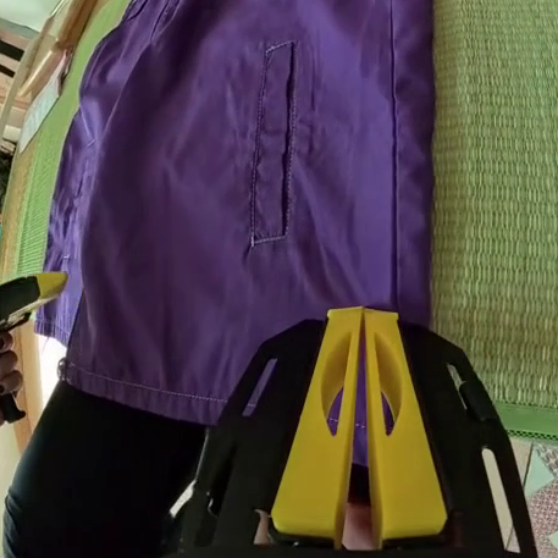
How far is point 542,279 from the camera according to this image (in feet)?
0.441

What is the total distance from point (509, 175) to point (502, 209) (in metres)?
0.020

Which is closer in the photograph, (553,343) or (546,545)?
(553,343)

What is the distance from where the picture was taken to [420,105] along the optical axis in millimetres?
173

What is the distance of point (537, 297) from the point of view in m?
0.135

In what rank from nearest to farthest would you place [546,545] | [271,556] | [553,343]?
[271,556] → [553,343] → [546,545]

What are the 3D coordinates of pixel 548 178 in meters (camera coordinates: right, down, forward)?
(0.136, -0.058, 0.137)

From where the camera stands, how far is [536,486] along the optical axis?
495 mm

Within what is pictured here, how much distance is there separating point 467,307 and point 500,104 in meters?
0.121

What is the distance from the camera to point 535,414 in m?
0.127

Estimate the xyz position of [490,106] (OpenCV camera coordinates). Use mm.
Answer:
(114, -104, 159)

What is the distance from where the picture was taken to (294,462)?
0.220ft

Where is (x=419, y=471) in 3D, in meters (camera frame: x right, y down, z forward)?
(0.028, 0.040, 0.060)

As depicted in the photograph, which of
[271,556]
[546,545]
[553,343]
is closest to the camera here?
[271,556]

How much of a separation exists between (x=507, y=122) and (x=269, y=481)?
204 mm

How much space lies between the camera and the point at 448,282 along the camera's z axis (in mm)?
163

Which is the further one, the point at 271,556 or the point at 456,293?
the point at 456,293

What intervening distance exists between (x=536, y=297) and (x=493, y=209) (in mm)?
51

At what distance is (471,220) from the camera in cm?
15.9

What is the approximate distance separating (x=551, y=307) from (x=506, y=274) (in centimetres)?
2.9

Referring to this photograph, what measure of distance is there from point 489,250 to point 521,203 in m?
0.032

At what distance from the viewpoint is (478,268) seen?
15.4 centimetres
